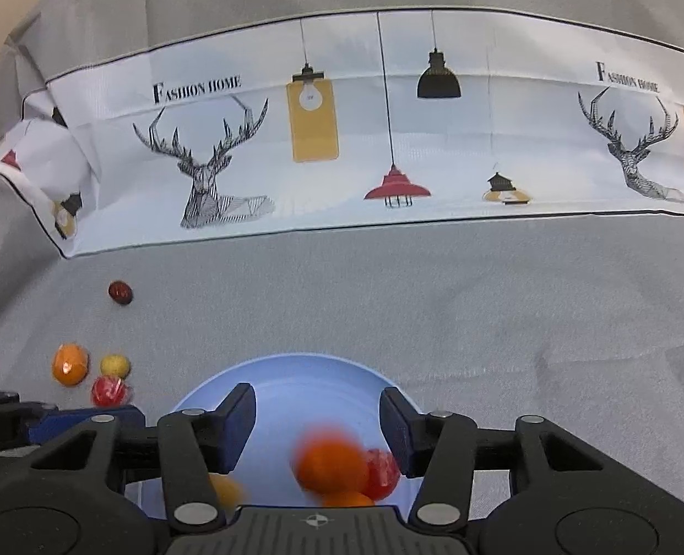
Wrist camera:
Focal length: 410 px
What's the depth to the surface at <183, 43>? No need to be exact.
Around 47 cm.
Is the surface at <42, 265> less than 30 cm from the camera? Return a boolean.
False
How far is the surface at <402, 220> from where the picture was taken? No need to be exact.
Around 46 cm.
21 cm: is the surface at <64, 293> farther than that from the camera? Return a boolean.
True
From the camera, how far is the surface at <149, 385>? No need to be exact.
Around 32 cm.
